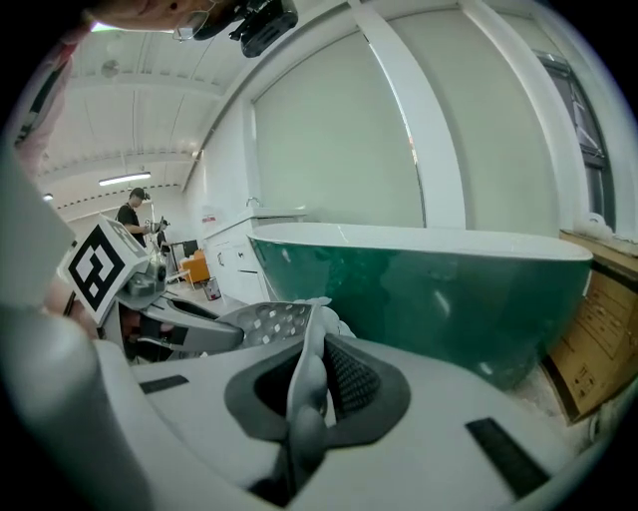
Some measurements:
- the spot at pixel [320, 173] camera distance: 116.2 centimeters
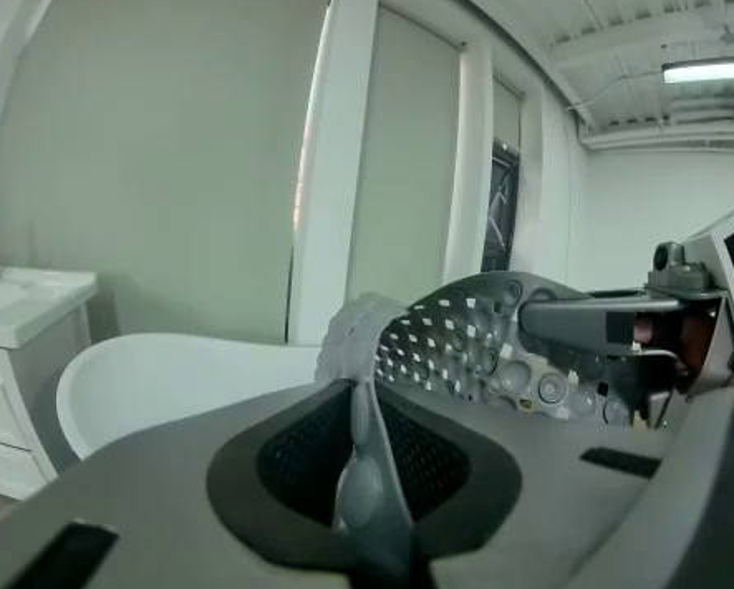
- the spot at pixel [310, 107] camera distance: 97.7 centimeters
